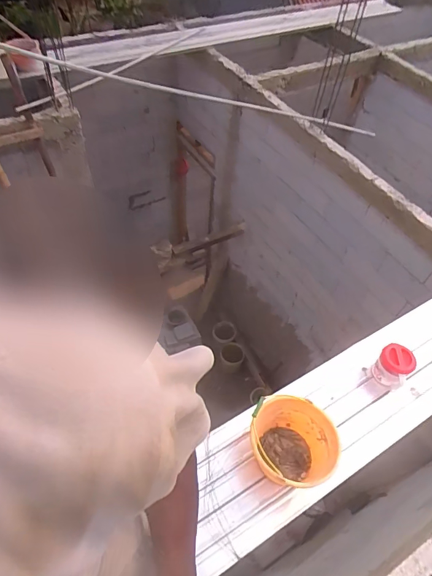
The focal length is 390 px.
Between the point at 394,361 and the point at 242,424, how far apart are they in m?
0.640

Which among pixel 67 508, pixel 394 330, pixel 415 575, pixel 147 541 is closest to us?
pixel 67 508

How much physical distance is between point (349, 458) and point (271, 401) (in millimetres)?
408

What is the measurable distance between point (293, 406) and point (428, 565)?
638mm

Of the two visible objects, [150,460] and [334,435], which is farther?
[334,435]

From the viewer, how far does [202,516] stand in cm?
127.1

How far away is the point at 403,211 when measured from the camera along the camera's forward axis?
2245 millimetres

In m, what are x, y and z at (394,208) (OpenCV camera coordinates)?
(1.068, -0.474, 2.300)

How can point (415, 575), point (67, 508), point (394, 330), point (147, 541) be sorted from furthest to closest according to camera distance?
point (394, 330) → point (415, 575) → point (147, 541) → point (67, 508)

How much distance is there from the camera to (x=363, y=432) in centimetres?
150.8

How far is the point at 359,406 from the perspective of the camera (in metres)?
1.543

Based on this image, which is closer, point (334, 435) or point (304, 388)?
point (334, 435)

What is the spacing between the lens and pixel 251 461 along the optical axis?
54.21 inches

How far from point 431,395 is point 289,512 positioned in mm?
754

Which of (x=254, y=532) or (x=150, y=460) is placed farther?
(x=254, y=532)

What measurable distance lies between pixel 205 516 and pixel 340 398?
671 mm

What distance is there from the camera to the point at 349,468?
4.746ft

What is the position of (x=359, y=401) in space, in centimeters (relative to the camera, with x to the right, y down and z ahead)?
(57.7, 45.8, 155.0)

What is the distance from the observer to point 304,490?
1.293 meters

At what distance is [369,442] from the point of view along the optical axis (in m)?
1.492

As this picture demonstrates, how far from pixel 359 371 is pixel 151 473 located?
1.581 meters

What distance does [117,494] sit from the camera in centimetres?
18.2

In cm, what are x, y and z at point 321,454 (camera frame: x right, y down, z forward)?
(37.2, 58.7, 136.3)
